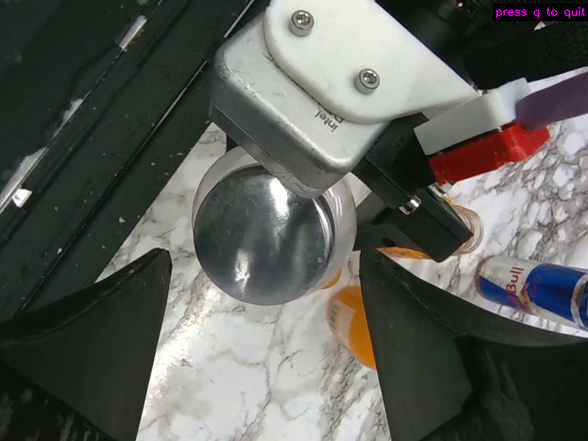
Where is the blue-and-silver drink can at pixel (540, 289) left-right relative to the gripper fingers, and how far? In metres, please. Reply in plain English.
My estimate is 0.242 metres right.
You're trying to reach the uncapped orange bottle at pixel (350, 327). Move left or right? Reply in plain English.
Should be right.
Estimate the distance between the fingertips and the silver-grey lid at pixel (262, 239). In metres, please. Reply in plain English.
It's 0.009 metres.
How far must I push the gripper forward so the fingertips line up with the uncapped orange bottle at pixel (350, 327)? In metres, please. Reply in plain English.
Estimated 0.059 metres.
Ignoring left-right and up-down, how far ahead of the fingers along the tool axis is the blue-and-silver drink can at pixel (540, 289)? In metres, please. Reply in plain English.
0.088 metres more.
